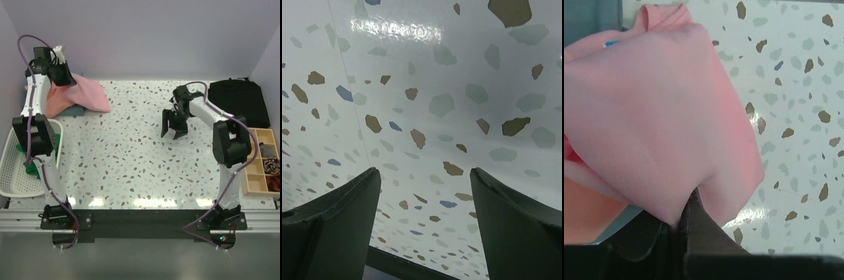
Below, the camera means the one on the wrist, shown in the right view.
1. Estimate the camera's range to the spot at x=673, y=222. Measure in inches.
3.7 inches
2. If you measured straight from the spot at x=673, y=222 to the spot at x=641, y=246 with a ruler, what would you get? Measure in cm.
2.3 centimeters
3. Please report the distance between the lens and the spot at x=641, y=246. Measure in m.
0.071 meters
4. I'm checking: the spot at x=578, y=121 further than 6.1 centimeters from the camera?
yep
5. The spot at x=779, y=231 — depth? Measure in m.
0.363 meters
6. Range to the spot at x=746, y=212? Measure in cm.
34.6 centimeters
